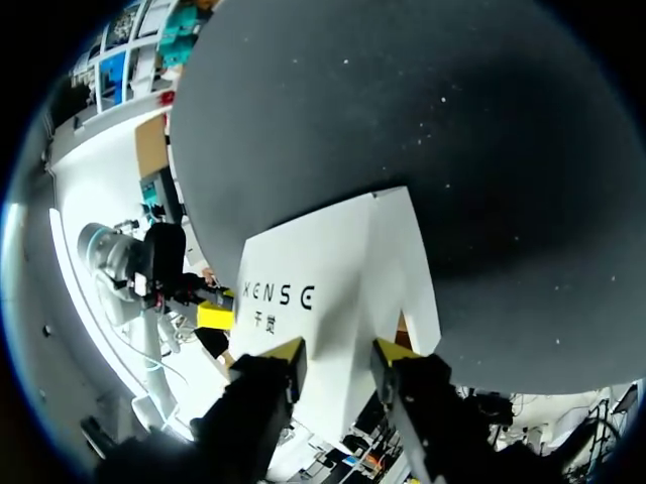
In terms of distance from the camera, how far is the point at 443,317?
0.165m

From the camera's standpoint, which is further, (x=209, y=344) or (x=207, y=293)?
(x=209, y=344)

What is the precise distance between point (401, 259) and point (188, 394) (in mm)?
3585

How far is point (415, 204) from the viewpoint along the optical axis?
0.139m

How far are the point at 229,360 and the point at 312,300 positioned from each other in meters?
3.161

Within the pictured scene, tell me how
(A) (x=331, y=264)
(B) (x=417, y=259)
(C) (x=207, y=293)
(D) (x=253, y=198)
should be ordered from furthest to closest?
(D) (x=253, y=198)
(C) (x=207, y=293)
(B) (x=417, y=259)
(A) (x=331, y=264)

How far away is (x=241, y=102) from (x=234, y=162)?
9.3cm

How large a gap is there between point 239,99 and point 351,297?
0.277 metres

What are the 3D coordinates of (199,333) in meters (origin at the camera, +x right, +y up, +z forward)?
(-1.273, -0.686, 1.553)

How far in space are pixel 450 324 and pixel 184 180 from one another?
71.9 centimetres

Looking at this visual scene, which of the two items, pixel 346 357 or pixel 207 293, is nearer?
pixel 346 357

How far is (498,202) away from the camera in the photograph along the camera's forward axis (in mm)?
100

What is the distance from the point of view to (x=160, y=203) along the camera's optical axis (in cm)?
109.6

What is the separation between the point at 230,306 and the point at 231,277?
315 millimetres

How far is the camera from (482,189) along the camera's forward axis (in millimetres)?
103

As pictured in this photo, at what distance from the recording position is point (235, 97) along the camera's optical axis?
0.642ft

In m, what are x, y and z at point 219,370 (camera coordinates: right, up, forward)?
(-1.804, -1.708, 2.527)

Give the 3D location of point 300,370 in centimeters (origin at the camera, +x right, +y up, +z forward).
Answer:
(-1.8, -5.3, 8.9)

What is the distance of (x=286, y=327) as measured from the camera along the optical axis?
0.140 metres

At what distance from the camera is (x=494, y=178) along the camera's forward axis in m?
0.095

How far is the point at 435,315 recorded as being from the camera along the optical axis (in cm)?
16.1

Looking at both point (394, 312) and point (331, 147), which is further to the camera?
point (331, 147)

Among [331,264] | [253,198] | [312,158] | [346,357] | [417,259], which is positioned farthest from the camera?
[253,198]
